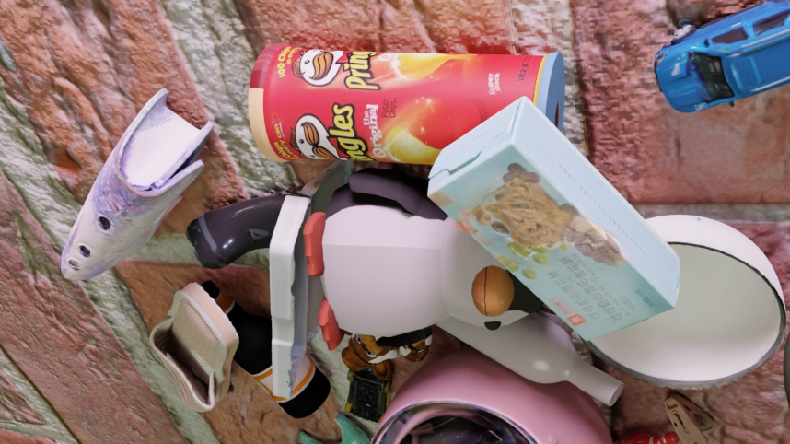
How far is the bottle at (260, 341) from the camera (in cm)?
90.6
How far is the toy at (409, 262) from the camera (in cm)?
67.3
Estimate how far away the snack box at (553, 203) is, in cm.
56.2
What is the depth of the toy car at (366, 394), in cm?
92.4
